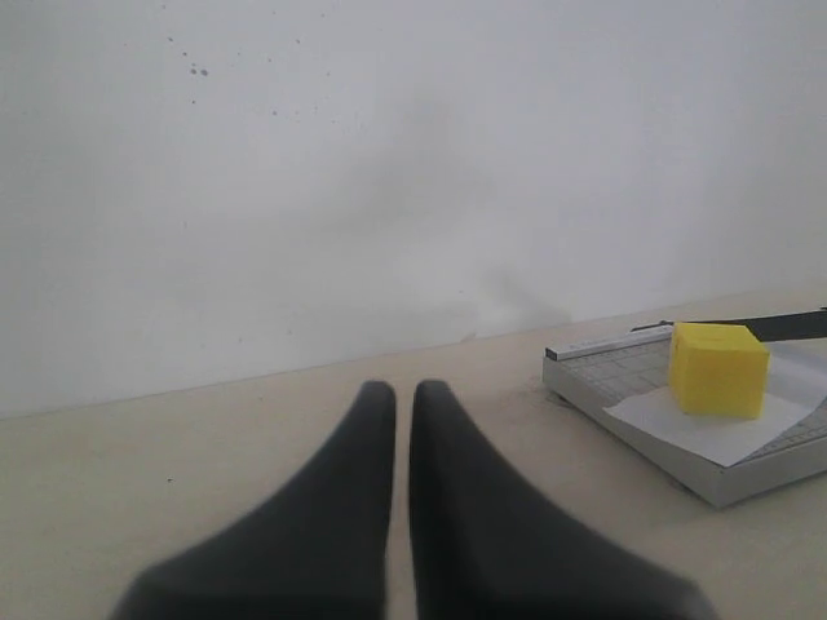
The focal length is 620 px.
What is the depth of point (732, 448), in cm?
47.9
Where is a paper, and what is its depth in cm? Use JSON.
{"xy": [796, 380], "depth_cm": 56.6}
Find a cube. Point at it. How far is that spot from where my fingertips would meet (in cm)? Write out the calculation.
Where the fingertips would meet: at (403, 427), depth ≈ 12.1 cm
Cube: at (719, 362), depth ≈ 51.6 cm
Ahead = object depth - fingertip depth = 51.6 - 12.1 = 39.5 cm
Right of the fingertips ≈ 25.9 cm
Down from the fingertips ≈ 3.8 cm
Straight-line distance = √(ahead² + right² + down²) = √(39.5² + 25.9² + 3.8²) = 47.4 cm
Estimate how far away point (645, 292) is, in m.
0.86
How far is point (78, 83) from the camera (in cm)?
56.1
